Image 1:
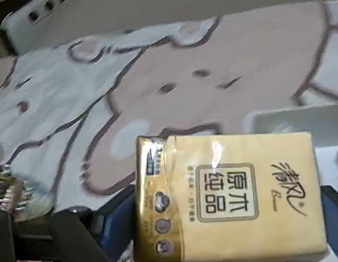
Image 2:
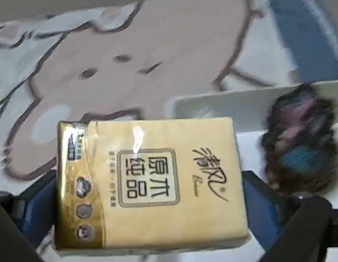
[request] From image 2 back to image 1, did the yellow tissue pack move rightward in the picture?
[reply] Yes
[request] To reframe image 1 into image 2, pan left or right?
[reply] Right
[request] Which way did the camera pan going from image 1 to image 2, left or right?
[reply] Right
